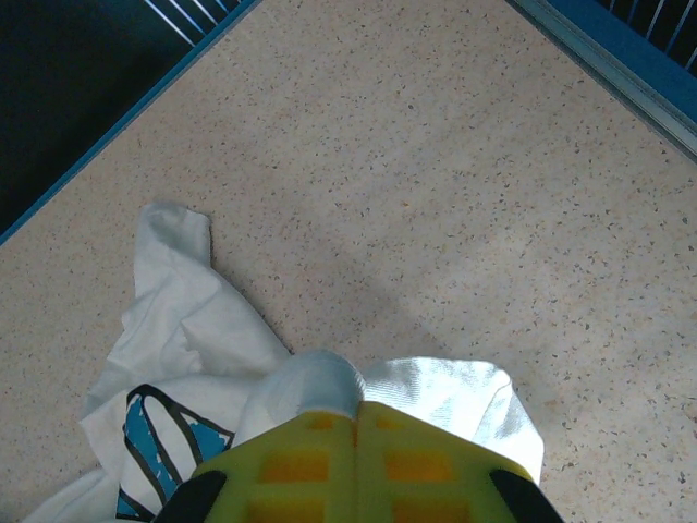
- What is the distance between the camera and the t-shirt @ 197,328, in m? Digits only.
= 0.392
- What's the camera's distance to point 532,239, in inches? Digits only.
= 12.0
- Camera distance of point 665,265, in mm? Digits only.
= 271
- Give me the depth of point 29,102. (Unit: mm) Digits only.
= 459
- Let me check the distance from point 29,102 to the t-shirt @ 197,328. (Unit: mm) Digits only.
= 321
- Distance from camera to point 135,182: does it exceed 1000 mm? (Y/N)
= N.
